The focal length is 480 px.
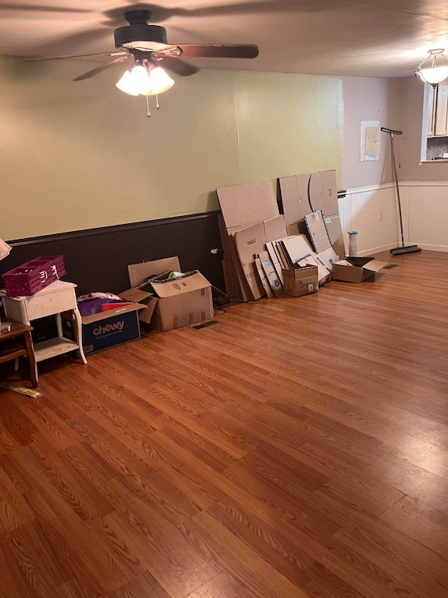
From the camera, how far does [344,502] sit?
2.05 metres

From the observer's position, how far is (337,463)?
90.7 inches

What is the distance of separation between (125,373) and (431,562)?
2.32 meters

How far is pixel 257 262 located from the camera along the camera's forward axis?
4.97 meters

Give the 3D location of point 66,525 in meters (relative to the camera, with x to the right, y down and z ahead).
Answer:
(-0.66, 0.96, 2.03)

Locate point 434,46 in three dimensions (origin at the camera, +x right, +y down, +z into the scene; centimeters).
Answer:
(187, -224, 424)

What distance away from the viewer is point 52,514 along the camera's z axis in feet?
6.88

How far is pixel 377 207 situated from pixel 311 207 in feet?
5.20

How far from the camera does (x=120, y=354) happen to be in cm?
384

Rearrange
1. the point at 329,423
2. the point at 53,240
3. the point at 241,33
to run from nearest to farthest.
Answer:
the point at 329,423 < the point at 241,33 < the point at 53,240

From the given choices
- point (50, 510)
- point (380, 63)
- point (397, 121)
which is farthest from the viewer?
point (397, 121)

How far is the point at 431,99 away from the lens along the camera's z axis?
666cm

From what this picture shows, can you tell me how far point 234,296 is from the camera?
5.12 meters

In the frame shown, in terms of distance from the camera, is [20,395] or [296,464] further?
[20,395]

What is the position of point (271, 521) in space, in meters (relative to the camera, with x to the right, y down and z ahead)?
(0.20, 0.91, 1.97)

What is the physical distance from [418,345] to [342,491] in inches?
72.5

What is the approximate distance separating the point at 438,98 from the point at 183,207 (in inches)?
176

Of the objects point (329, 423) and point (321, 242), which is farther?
point (321, 242)

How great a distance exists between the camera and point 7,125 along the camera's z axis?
3.61 m

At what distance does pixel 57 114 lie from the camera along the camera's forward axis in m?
3.84

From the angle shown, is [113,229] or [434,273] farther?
[434,273]

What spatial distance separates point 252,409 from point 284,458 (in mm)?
516

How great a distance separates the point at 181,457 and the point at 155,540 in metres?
0.55
